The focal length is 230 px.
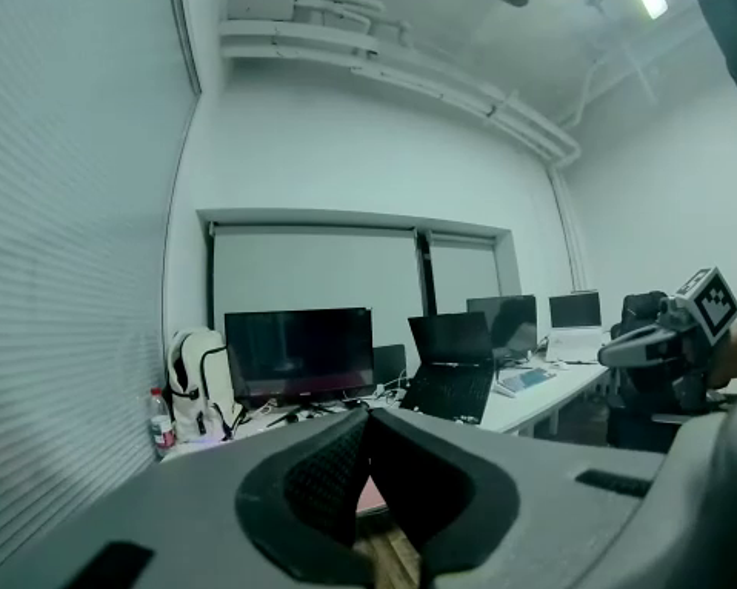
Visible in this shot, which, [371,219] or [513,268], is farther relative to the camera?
[513,268]

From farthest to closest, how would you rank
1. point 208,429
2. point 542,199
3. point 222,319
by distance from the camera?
point 542,199 > point 222,319 > point 208,429

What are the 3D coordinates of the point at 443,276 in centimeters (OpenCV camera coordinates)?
(56.0, -13.8, 168.0)

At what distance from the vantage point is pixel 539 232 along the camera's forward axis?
1.918 m

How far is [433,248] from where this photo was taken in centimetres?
167.8

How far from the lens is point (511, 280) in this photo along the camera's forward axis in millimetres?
1752

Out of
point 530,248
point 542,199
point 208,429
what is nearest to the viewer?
point 208,429

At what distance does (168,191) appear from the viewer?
0.728 m

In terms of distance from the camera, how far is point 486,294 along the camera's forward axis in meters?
1.810

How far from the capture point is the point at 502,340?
1311 millimetres

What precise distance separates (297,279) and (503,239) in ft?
5.541

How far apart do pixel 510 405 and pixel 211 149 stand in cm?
200.4

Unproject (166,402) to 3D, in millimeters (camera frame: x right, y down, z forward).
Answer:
(-687, 369, 598)

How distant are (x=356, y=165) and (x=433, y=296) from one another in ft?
3.350

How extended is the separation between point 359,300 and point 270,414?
0.790 metres

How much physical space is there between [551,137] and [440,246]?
193.6cm

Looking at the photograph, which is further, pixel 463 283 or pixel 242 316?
pixel 463 283

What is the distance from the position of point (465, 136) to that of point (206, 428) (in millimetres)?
2612

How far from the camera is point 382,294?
1450mm

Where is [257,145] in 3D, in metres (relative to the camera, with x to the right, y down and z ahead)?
(-0.656, -0.894, 1.167)

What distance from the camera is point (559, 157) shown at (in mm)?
2010

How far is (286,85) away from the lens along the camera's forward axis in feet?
4.216

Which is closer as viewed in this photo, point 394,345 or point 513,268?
point 394,345
